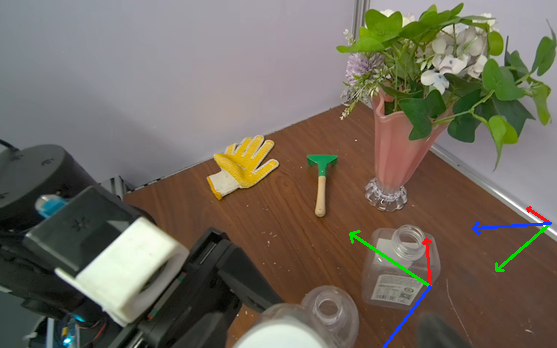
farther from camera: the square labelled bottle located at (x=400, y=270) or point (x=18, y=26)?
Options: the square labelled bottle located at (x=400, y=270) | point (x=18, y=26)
point (x=18, y=26)
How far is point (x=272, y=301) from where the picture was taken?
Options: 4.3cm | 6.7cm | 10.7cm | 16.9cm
16.9cm
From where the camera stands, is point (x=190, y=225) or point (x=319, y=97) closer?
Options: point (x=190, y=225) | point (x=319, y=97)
point (x=190, y=225)
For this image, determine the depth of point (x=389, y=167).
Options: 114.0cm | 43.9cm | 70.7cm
43.9cm
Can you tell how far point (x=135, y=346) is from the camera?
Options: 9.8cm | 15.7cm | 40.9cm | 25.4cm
15.7cm
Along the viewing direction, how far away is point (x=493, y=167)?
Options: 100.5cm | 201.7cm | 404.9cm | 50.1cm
50.1cm
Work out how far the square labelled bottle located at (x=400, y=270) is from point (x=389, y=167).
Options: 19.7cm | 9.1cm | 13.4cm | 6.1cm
19.7cm
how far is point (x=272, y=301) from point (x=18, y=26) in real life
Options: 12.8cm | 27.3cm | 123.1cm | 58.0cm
58.0cm
